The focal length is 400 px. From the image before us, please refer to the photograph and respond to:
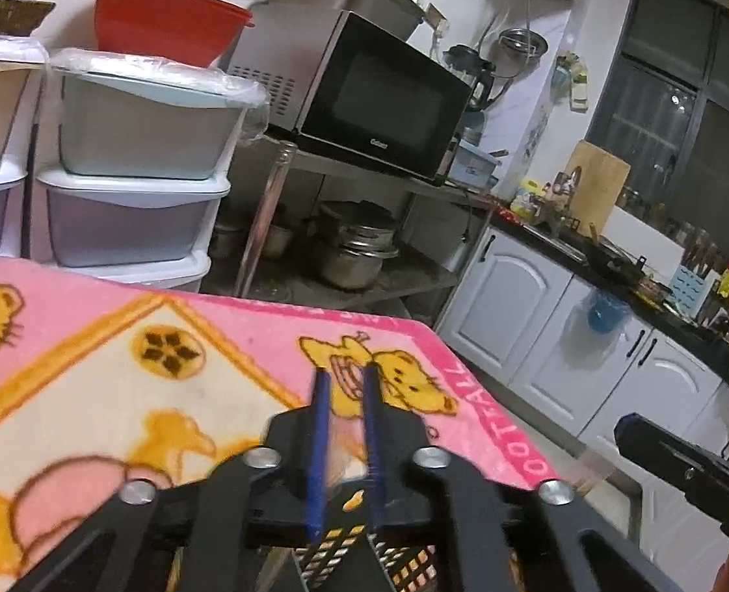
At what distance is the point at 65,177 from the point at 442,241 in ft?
5.150

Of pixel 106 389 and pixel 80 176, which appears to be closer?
pixel 106 389

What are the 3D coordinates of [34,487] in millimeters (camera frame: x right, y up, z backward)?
(-256, -154, -207)

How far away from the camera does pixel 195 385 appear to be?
39.9 cm

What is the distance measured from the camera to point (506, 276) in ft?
5.382

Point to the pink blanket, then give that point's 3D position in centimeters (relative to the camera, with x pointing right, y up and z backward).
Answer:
(82, 368), at (-29.1, -7.7, -33.7)

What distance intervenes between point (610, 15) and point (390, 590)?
2.640 meters

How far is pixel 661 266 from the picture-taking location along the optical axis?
166.3cm

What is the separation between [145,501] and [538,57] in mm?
2144

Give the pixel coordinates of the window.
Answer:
(700, 108)

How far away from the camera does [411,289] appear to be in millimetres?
1384

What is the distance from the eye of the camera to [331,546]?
206 mm

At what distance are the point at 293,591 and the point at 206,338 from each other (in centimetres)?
36.3

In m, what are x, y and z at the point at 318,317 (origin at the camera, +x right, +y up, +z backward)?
(-0.073, -0.034, -0.642)

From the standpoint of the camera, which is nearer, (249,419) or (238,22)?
(249,419)

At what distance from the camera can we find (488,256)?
5.502 ft

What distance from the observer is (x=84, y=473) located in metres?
0.247

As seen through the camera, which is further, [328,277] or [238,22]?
[328,277]

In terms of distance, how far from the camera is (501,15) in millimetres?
1520
